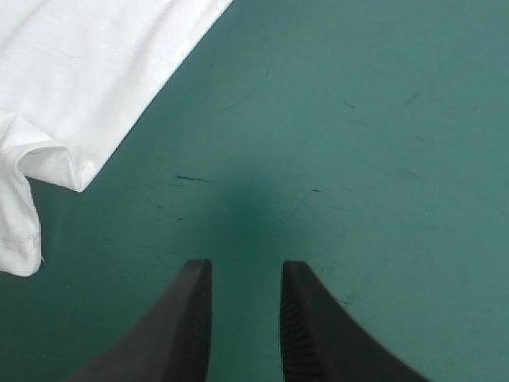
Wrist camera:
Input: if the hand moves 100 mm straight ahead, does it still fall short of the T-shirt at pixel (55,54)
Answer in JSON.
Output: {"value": true}
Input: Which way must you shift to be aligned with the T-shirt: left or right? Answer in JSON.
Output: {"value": "left"}
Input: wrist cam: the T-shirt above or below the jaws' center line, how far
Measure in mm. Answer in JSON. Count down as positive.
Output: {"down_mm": -38}
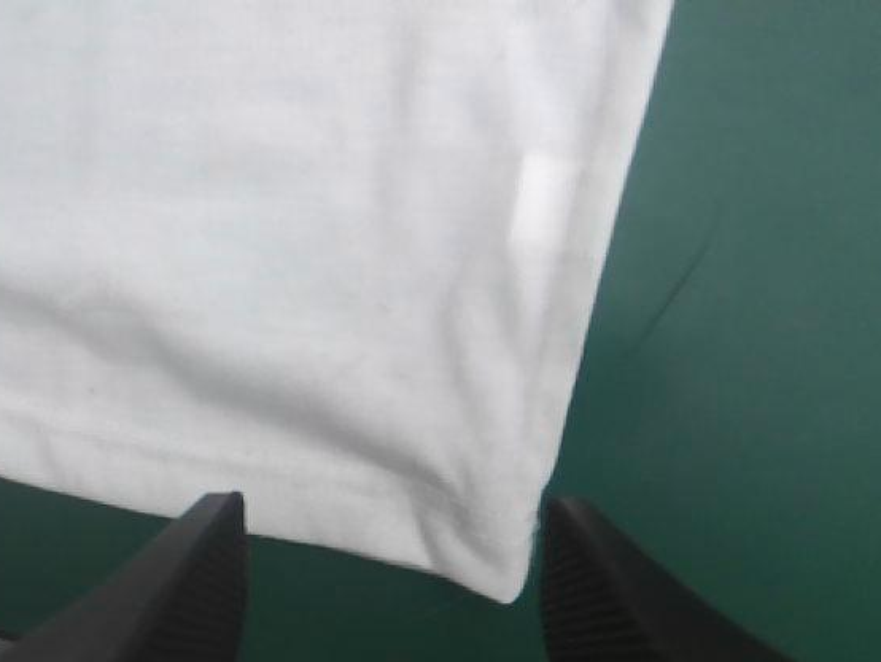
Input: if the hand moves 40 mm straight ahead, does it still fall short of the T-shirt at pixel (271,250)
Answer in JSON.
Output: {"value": true}
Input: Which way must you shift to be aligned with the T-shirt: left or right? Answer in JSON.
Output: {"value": "left"}
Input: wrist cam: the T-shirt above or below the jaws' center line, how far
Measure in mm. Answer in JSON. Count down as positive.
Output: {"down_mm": -27}
